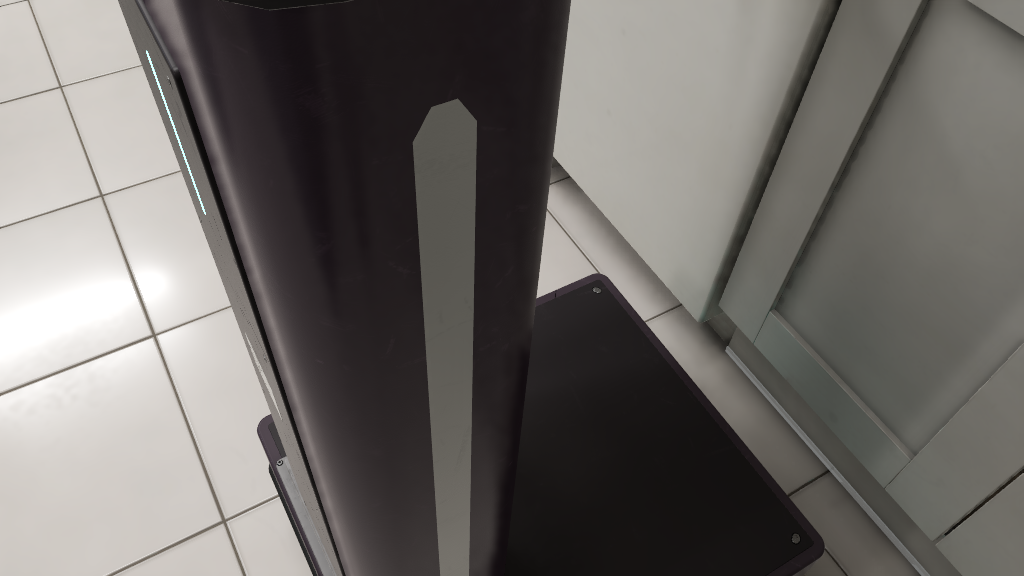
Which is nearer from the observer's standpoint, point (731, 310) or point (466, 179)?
point (466, 179)

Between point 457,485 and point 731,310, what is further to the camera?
point 731,310

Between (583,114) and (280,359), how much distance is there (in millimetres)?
907

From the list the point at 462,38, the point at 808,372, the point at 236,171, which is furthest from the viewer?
the point at 808,372

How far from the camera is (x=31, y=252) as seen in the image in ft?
4.111

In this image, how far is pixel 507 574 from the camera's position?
73.5 cm

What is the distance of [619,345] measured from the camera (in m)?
0.899

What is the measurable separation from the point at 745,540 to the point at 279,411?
1.659 ft

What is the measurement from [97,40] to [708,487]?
1458 millimetres

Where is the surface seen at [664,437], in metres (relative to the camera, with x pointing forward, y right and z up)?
(0.830, 0.157, -0.154)

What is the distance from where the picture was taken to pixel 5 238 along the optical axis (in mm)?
1268

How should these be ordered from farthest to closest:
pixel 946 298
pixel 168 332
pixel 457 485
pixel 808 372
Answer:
pixel 168 332, pixel 808 372, pixel 946 298, pixel 457 485

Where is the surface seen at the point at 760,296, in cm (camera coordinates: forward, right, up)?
(96.9, 29.8, -1.0)

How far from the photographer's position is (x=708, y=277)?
3.378 feet

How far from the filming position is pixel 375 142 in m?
0.197

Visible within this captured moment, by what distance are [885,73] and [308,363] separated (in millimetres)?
616

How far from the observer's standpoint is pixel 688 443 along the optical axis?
0.827m

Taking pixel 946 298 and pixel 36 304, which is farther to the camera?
pixel 36 304

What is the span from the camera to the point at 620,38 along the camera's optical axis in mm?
1003

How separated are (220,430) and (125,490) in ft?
0.434

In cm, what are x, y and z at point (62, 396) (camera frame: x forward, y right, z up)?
(110.0, -61.3, -14.8)

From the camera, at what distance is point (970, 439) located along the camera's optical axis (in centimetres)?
76.8

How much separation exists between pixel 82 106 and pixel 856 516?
1442 mm
